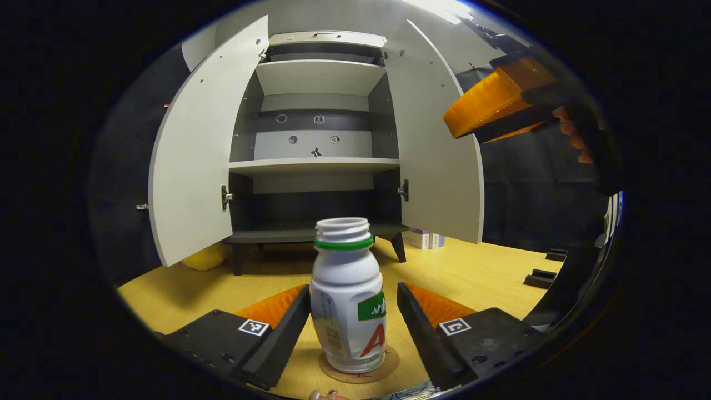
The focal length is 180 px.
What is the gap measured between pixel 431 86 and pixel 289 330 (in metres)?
0.495

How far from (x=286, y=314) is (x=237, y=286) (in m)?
0.370

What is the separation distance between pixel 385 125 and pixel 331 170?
27.0cm

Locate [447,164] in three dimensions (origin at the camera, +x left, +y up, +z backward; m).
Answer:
(-0.182, 0.085, -0.304)

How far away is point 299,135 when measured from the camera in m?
0.665

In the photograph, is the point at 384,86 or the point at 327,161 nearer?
the point at 327,161

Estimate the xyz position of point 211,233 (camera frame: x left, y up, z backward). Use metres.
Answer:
(0.289, -0.068, -0.269)

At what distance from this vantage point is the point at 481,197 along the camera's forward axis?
0.241 metres

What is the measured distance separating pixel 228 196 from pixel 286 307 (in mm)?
377

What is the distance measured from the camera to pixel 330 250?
0.336 ft

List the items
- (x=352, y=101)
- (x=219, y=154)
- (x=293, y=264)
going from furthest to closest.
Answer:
(x=352, y=101) → (x=293, y=264) → (x=219, y=154)

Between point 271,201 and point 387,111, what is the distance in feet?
1.884

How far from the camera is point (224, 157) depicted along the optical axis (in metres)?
0.336

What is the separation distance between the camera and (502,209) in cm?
74.8

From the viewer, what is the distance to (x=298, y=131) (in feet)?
2.173

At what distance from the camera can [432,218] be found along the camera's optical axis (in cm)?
36.3

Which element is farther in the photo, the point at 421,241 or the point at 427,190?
the point at 421,241

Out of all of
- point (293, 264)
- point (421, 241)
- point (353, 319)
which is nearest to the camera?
point (353, 319)

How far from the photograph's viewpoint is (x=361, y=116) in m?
0.722

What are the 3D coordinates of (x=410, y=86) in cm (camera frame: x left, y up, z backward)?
(-15.2, 35.6, -36.5)

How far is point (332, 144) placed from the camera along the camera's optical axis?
703 millimetres

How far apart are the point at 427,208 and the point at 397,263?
23.3 centimetres

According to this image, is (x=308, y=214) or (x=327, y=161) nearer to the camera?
(x=327, y=161)
